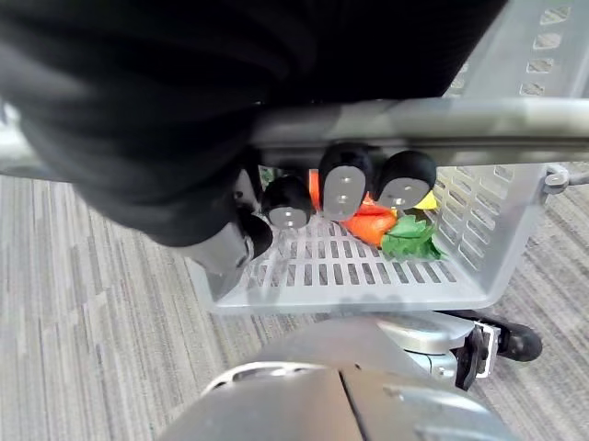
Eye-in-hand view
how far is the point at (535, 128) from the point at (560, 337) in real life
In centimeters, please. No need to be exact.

63 centimeters.

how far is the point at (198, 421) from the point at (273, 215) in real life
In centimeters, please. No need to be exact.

6 centimeters.

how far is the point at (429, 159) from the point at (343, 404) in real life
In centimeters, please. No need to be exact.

7 centimeters.

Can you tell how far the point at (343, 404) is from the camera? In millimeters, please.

74 millimeters.

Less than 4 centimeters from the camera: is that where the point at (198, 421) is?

No.

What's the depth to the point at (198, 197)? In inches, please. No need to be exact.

3 inches.

